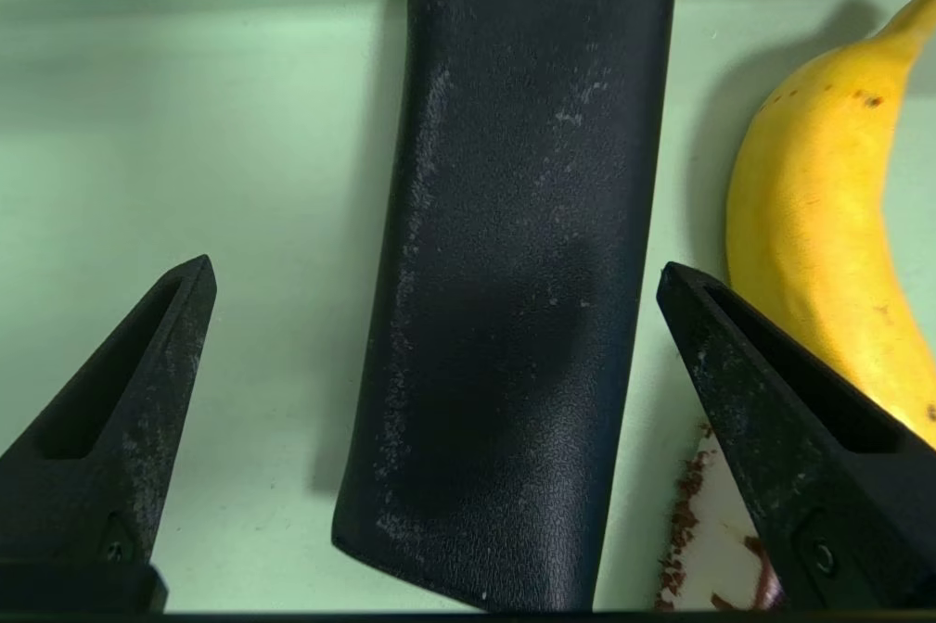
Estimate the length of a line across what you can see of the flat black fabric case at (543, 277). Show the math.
Physical size ≈ 6.7 cm
Opposite edges: (382, 255), (640, 291)
Size in the image = √((640 - 382)² + (291 - 255)²) = 260 px
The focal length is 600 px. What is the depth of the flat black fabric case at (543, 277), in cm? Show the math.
Depth = focal length · physical size / size in the image = 600 · 6.7 / 260 = 15.5 cm
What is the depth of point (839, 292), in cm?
15.4
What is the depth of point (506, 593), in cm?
14.8
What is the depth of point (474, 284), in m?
0.150
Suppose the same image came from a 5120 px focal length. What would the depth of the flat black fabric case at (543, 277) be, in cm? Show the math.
Depth = focal length · physical size / size in the image = 5120 · 6.7 / 260 = 131.9 cm
